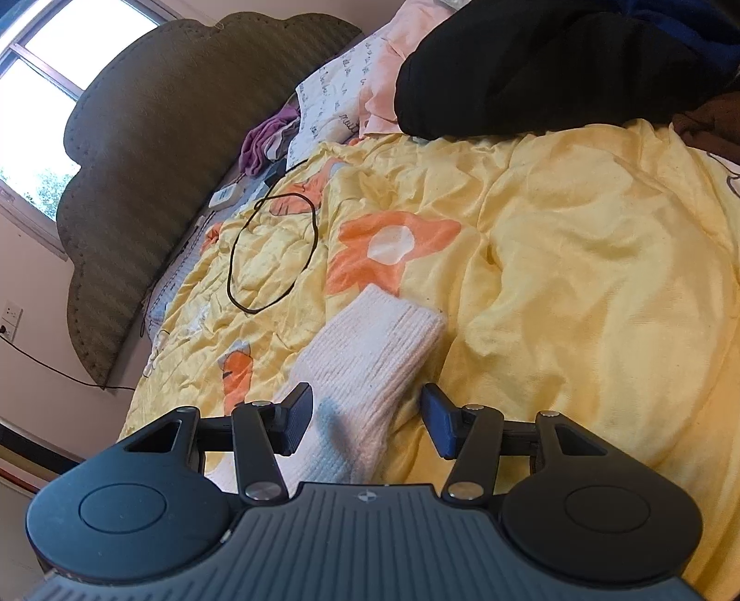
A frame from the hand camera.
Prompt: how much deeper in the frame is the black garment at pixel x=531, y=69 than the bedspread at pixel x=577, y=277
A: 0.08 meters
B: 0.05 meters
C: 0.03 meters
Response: B

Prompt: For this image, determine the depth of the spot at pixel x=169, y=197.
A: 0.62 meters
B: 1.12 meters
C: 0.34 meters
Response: B

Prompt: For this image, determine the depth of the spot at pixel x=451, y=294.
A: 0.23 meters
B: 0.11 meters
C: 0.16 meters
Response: C

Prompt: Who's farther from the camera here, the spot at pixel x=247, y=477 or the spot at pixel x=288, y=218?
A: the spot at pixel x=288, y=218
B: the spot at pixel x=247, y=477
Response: A

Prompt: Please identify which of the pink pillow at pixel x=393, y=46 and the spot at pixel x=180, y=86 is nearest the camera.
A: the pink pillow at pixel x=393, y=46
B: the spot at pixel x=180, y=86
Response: A

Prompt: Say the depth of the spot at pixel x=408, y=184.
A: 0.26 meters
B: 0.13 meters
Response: A

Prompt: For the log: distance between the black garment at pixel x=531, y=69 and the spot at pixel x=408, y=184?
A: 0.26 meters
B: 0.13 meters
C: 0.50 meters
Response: B

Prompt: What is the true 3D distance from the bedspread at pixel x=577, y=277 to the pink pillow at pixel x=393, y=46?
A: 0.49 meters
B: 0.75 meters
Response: A

